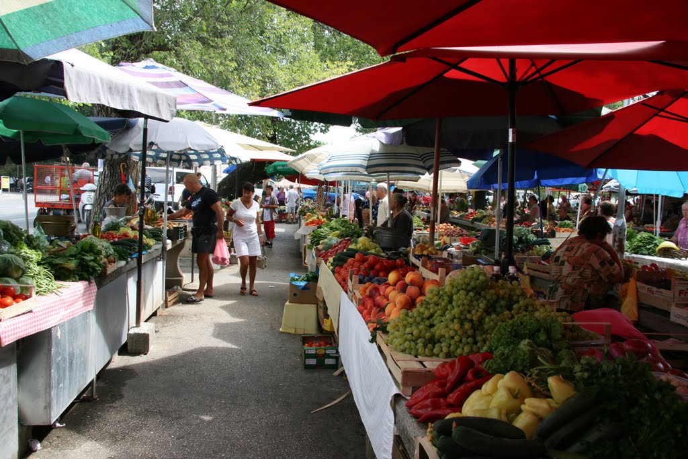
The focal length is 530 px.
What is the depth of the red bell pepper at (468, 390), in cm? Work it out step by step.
Endpoints: (458, 407), (490, 375)
Real size ≈ 22.2 cm
Size in the image = √((490 - 458)² + (407 - 375)²) = 45 px
Depth = focal length × real size / size in the image = 530 × 22.2 / 45 = 261.5 cm
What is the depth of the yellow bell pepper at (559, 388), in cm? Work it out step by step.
Endpoints: (549, 376), (565, 400)
Real size ≈ 11.8 cm
Size in the image = √((565 - 549)² + (400 - 376)²) = 29 px
Depth = focal length × real size / size in the image = 530 × 11.8 / 29 = 215.7 cm
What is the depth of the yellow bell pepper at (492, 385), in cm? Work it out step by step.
Endpoints: (483, 394), (503, 375)
Real size ≈ 12.9 cm
Size in the image = √((503 - 483)² + (394 - 375)²) = 28 px
Depth = focal length × real size / size in the image = 530 × 12.9 / 28 = 244.2 cm
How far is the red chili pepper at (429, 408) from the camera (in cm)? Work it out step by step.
Endpoints: (411, 414), (450, 405)
Real size ≈ 20.2 cm
Size in the image = √((450 - 411)² + (414 - 405)²) = 40 px
Depth = focal length × real size / size in the image = 530 × 20.2 / 40 = 267.6 cm
